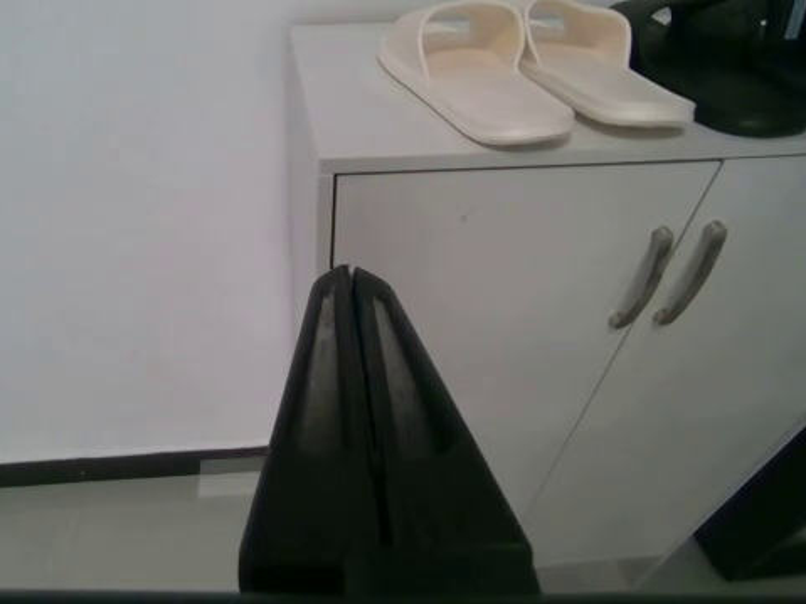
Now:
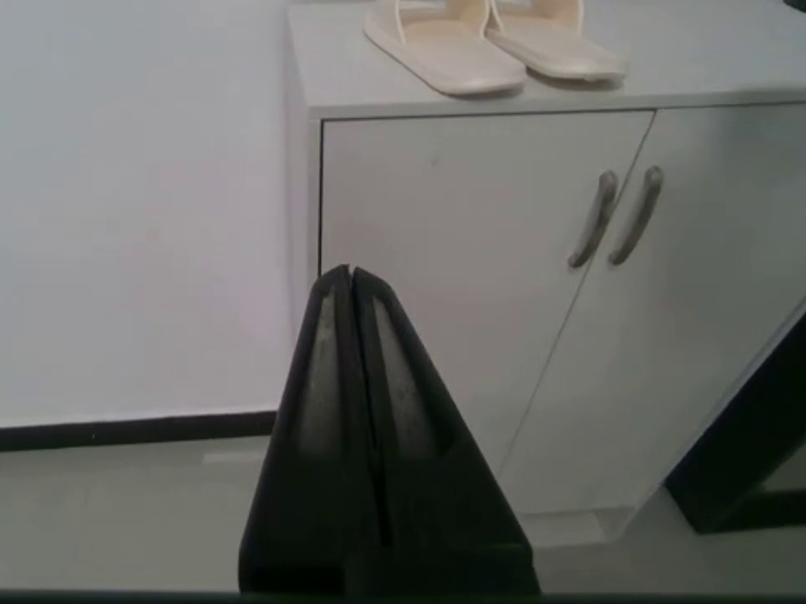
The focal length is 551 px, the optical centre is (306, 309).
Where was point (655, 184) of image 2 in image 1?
[716, 239]
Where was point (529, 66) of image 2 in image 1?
[576, 110]
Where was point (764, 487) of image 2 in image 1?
[802, 536]
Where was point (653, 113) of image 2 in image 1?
[719, 164]
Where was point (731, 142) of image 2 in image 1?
[804, 193]
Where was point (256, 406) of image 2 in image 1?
[251, 441]
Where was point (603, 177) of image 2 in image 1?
[656, 232]
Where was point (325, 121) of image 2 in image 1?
[339, 176]
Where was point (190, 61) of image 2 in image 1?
[184, 85]
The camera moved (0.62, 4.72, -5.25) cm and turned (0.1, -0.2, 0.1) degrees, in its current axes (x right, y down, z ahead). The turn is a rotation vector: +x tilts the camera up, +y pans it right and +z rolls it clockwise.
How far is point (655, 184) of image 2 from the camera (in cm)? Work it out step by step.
Same point in image 1: (716, 239)
Lens distortion: small
With the camera's turn undone = (716, 239) rotated by (-0.1, 0.2, -0.1) degrees = (719, 239)
Parallax in x = 719 − 655 = 64 px
Pixels from centre = 719 − 306 = 413 px
Depth = (focal length × move right − pixels from centre × move ahead) / parallax = (551 × 0.62 − 413 × (-5.25)) / 64 = (341.62 − (-2168.25)) / 64 = 2509.87 / 64 = 39.2 cm
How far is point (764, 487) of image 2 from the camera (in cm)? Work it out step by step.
Same point in image 1: (802, 536)
Lens distortion: small
With the camera's turn undone = (802, 536) rotated by (-0.1, 0.2, -0.1) degrees = (806, 537)
Parallax in y = 537 − 487 = 50 px
Pixels from centre = 537 − 309 = 228 px
Depth = (focal length × move down − pixels from centre × move ahead) / parallax = (551 × 4.72 − 228 × (-5.25)) / 50 = (2600.72 − (-1197)) / 50 = 3797.72 / 50 = 76.0 cm
